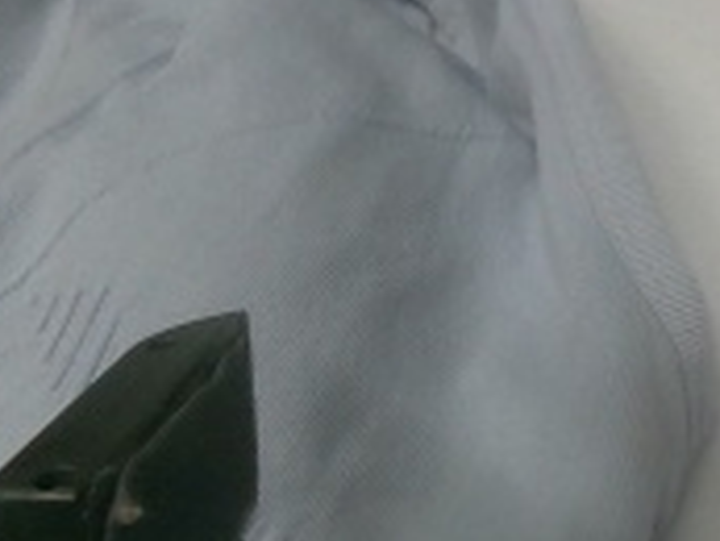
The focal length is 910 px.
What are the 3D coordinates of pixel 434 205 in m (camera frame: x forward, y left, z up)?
(0.219, -0.019, 0.015)

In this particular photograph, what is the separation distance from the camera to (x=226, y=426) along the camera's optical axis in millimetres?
92

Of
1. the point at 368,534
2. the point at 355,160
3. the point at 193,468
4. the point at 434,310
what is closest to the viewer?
the point at 193,468

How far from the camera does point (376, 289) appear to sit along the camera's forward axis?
8.13 inches

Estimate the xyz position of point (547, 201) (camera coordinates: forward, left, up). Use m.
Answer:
(0.204, -0.043, 0.016)

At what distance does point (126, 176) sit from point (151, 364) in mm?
171

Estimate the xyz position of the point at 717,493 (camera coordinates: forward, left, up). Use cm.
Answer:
(15.9, -6.7, -4.1)

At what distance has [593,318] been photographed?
18.2 centimetres

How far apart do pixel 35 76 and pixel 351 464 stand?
7.02 inches

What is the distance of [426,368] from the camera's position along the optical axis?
0.19 metres

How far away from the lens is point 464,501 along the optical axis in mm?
170

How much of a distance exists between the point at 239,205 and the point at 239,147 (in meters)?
0.02

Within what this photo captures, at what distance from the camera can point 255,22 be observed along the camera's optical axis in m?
0.27

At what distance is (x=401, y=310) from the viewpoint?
7.99 inches

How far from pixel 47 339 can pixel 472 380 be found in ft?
0.35

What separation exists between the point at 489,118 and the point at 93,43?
132mm

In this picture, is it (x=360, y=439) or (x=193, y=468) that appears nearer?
(x=193, y=468)

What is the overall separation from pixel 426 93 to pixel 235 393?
160 millimetres

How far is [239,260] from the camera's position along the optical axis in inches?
8.66

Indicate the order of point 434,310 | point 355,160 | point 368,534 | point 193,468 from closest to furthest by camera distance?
1. point 193,468
2. point 368,534
3. point 434,310
4. point 355,160

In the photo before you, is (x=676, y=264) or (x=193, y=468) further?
(x=676, y=264)

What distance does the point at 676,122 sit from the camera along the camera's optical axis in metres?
0.22
